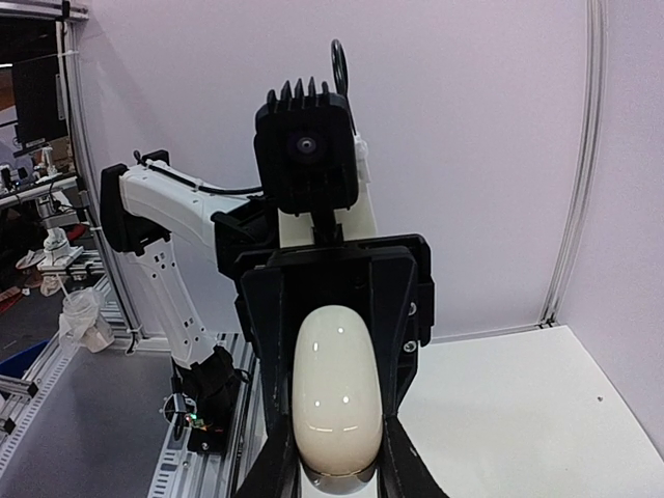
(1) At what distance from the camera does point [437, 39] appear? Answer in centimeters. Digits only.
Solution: 51.2
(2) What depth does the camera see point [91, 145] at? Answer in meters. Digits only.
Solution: 0.562
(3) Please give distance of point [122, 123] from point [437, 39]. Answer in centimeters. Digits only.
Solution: 58.2
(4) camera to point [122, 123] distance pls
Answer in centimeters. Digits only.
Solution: 55.0
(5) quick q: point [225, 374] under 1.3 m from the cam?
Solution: Yep.
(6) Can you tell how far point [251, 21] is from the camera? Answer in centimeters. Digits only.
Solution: 48.8
